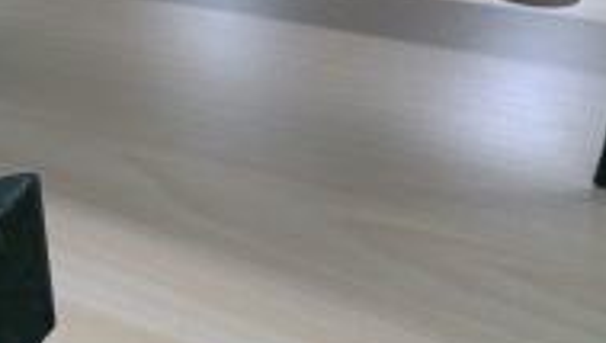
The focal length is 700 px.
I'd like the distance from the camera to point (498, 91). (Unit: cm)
35

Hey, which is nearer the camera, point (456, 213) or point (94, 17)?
point (456, 213)

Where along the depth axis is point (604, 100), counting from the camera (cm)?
34

